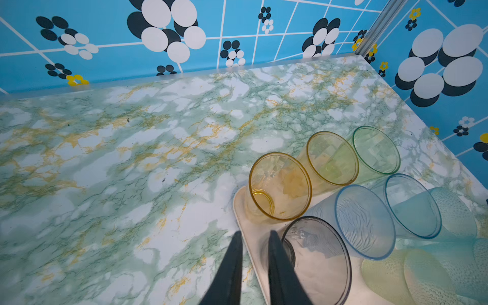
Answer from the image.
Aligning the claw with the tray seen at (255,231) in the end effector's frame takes 0.2 in to the right and 7.5 in down.
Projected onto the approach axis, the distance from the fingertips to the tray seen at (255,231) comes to 5.9 in.
